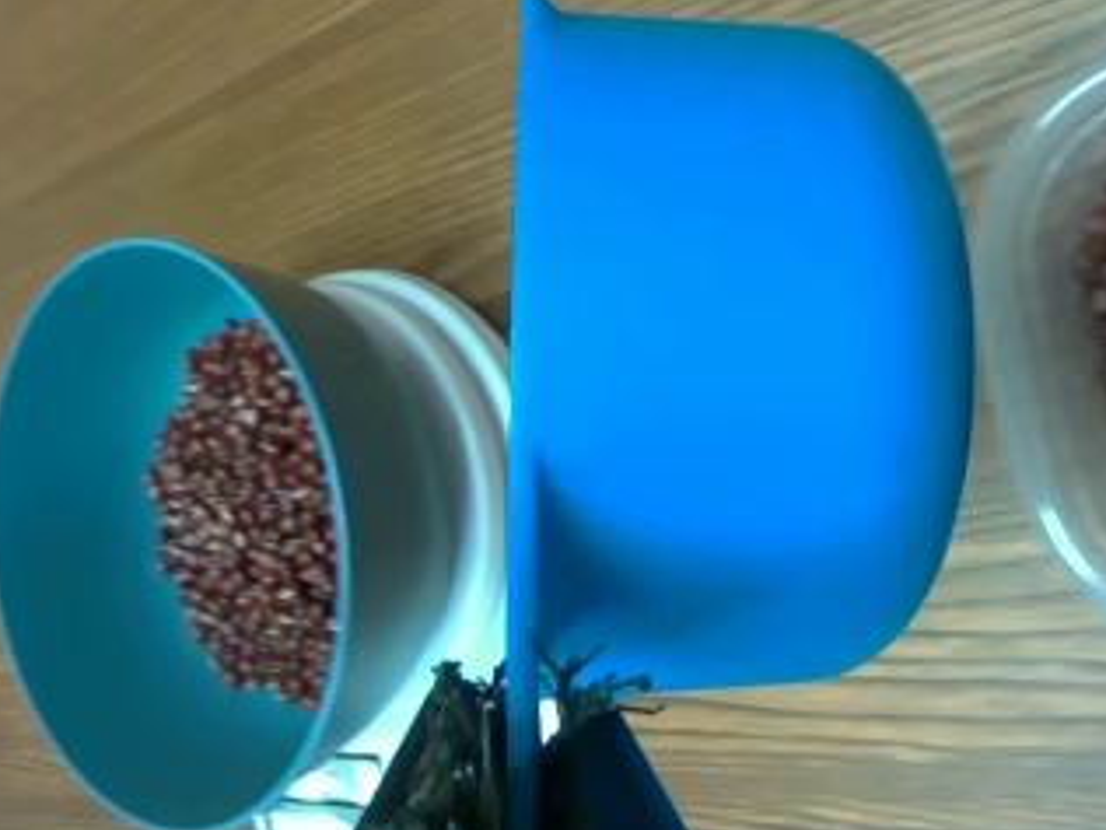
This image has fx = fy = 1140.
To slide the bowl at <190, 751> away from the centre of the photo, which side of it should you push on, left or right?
Right
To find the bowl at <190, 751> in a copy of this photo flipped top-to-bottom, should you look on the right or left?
Left
